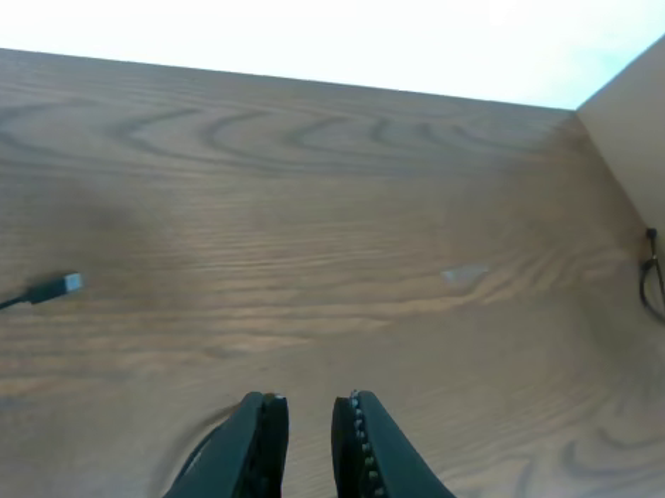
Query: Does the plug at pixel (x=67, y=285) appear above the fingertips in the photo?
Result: yes
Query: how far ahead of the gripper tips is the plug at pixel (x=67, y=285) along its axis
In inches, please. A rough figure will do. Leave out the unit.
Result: 10
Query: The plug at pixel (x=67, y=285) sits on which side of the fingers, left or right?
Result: left
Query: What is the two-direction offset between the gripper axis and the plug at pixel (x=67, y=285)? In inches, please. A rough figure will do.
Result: left by 8, then down by 4
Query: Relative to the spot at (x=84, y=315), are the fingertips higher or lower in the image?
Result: lower
